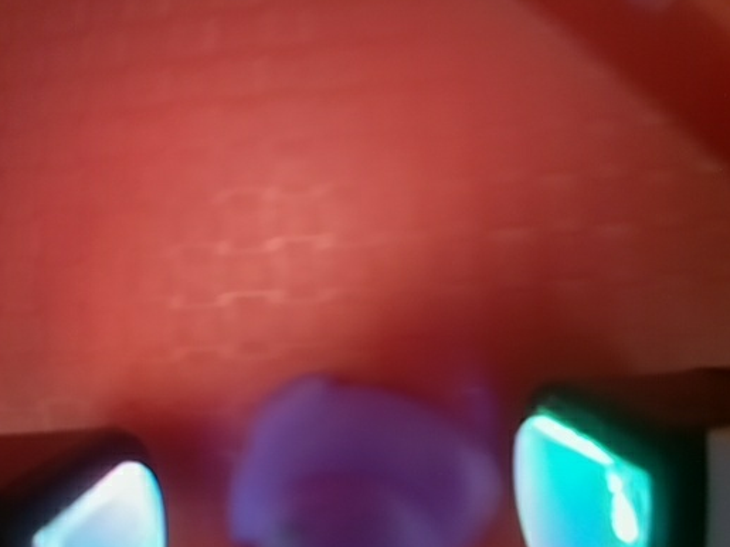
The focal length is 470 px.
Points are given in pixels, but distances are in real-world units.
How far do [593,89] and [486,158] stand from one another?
0.024 m

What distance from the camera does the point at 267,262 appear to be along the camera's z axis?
3.51 inches

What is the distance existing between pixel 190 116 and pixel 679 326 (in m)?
0.102

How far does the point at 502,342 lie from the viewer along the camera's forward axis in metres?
0.088

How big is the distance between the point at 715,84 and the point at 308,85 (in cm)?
7.7

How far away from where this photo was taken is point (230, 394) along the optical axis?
0.285ft

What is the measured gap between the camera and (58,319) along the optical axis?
3.49 inches

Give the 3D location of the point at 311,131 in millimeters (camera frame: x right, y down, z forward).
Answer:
(-10, -27, 89)

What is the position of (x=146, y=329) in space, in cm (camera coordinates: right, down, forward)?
(-4.3, 1.1, 8.9)

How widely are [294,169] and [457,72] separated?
36 mm

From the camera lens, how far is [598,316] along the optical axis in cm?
8.9

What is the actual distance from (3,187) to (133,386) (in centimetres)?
4.9

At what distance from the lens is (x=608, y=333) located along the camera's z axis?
0.089 m

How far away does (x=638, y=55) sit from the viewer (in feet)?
0.289

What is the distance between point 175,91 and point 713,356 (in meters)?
0.117

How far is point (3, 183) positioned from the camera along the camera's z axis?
8.8 cm

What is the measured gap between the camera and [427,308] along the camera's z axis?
0.089 m

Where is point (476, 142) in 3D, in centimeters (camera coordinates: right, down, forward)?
(2.1, -2.5, 8.9)
